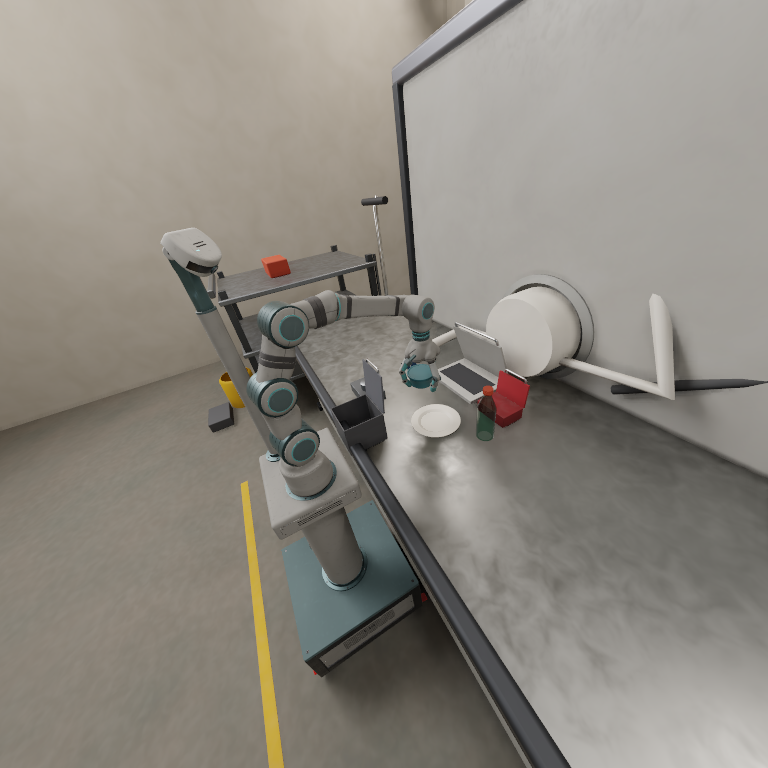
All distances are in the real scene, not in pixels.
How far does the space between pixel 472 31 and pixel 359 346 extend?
1403mm

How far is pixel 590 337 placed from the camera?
1.063 meters

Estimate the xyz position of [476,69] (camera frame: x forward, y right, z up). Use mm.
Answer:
(1086, 348, 1184)

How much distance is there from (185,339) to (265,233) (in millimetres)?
1712

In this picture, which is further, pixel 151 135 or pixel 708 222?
pixel 151 135

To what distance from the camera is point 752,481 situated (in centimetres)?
80.9

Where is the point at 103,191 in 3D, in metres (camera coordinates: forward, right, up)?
(2.858, -2.781, 1.908)

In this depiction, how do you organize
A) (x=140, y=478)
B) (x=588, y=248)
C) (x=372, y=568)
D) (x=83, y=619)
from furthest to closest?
1. (x=140, y=478)
2. (x=83, y=619)
3. (x=372, y=568)
4. (x=588, y=248)

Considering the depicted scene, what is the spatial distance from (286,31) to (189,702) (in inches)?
206.00

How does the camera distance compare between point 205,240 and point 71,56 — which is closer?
point 205,240

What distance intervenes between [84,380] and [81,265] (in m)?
1.348

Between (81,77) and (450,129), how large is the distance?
3.521 metres

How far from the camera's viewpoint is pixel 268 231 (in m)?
3.633

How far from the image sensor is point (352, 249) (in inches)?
165.32

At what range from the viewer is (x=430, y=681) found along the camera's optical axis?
3.849ft

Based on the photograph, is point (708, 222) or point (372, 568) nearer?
point (708, 222)

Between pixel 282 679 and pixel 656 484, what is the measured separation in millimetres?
1624

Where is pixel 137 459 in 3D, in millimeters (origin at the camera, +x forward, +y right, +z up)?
(2565, -2193, -672)

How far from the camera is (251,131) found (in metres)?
3.151

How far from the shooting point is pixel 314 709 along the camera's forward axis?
115.5 cm

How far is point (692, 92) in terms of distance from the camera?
0.663 metres

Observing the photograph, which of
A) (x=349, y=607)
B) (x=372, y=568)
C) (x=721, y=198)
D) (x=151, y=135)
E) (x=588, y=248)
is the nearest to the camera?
(x=721, y=198)

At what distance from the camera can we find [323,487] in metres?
0.918
